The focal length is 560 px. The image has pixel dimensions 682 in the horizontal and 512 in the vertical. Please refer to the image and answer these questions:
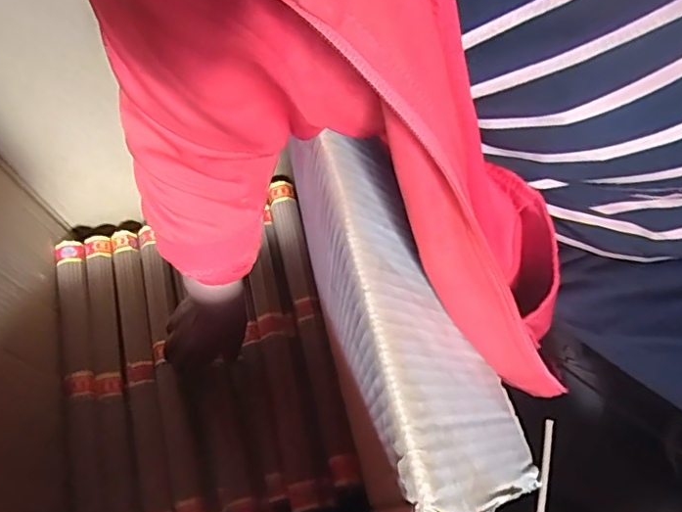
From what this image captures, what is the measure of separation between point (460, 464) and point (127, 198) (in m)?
0.553

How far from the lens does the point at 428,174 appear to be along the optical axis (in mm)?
236

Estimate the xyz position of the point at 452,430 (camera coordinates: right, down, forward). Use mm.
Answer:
(57, 90, 294)

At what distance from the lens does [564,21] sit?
0.189m

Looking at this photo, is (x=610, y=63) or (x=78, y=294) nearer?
(x=610, y=63)

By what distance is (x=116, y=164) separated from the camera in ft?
2.020

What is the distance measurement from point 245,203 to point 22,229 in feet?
1.080

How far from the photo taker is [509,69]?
8.07 inches

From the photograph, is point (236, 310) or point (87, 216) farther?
point (87, 216)

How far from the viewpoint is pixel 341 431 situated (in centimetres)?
56.8

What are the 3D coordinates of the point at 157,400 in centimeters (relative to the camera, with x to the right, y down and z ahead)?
(-20.5, 16.1, 62.1)

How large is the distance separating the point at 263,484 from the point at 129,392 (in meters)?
0.182

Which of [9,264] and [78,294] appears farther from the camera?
[78,294]

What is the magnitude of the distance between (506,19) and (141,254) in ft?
1.921

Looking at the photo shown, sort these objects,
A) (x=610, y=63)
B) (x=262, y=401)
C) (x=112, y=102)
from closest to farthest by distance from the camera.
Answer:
1. (x=610, y=63)
2. (x=112, y=102)
3. (x=262, y=401)

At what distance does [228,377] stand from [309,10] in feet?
1.641

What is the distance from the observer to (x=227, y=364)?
24.22 inches

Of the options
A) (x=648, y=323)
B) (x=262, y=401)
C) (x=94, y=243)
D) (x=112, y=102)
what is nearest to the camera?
(x=648, y=323)

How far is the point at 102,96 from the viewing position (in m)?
0.528

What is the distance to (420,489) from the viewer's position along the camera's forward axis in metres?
0.249

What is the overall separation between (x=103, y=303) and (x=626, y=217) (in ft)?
1.844

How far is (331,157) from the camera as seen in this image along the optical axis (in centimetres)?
31.7

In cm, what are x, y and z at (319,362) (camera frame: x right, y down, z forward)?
(-2.3, 11.4, 60.1)
